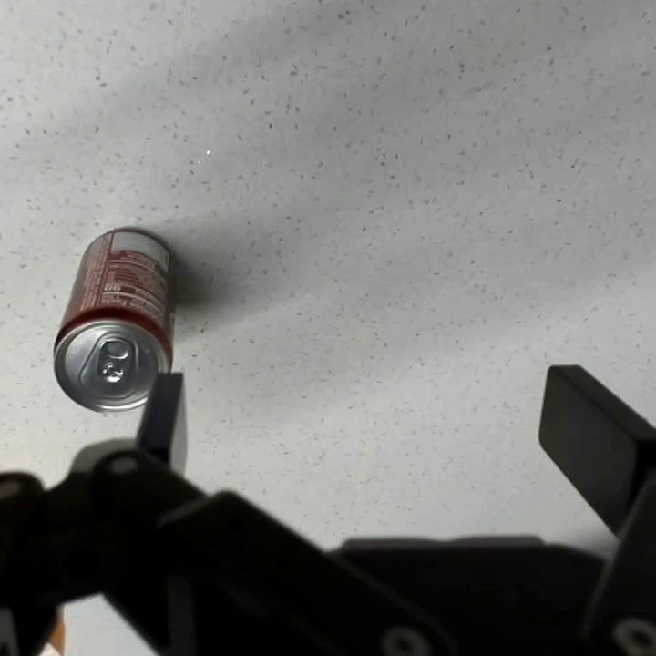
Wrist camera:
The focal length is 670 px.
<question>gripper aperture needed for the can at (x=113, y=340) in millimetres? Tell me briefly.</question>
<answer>Maybe 52mm.</answer>
